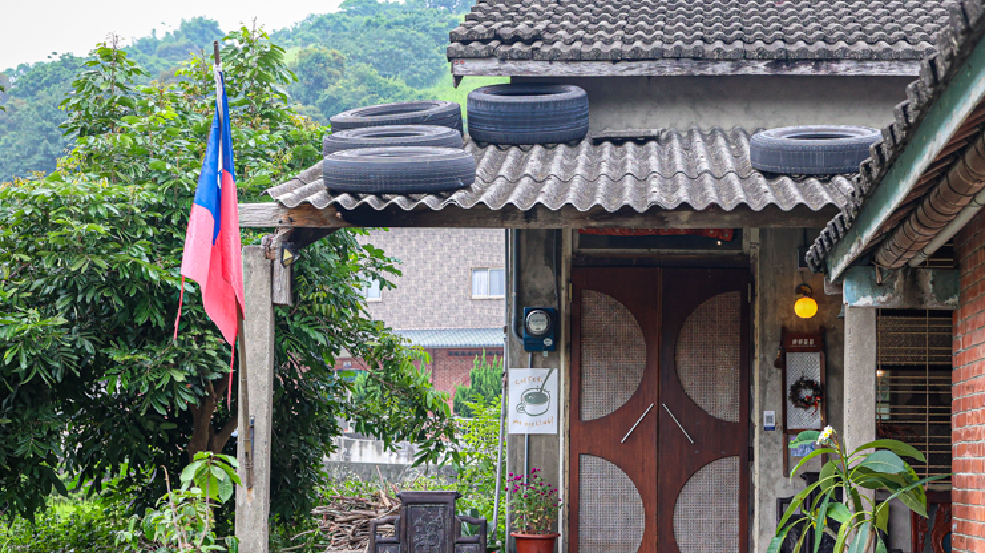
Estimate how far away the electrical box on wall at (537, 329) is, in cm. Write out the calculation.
Endpoints: (539, 307), (539, 351)
Actual size ≈ 32.8 cm
Size in pixels = 351 - 307 = 44 px
Focal length ≈ 1030 px
Depth = focal length × actual size / size in pixels = 1030 × 32.8 / 44 = 767.8 cm
